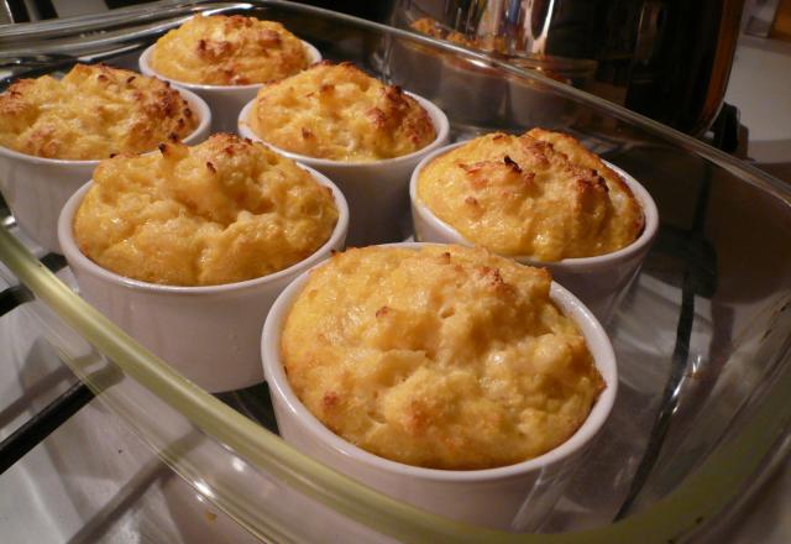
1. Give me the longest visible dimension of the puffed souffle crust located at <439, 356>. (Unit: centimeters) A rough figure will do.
9
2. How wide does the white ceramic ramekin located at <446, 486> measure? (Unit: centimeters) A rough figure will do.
8
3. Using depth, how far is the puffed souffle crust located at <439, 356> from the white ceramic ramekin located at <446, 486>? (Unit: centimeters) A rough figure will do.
4
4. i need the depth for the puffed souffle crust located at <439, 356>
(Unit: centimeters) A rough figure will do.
30
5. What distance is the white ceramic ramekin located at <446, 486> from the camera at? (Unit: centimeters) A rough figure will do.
27
